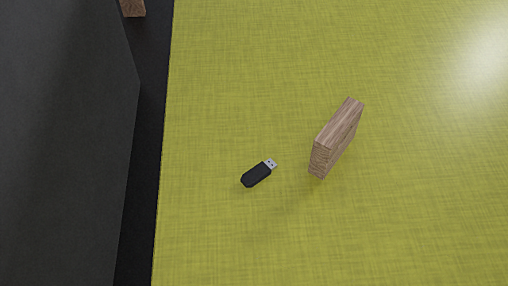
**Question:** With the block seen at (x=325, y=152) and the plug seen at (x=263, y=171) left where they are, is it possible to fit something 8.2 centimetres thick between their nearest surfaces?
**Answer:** nope

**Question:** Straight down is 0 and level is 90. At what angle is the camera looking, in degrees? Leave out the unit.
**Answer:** 37

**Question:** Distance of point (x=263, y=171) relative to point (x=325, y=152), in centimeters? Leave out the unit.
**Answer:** 8.5

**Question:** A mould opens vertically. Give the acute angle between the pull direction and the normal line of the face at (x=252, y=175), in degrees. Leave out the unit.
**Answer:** 1

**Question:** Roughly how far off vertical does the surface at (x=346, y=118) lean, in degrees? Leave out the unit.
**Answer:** 89

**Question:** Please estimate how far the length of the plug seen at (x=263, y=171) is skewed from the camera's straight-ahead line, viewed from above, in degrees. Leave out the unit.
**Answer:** 51

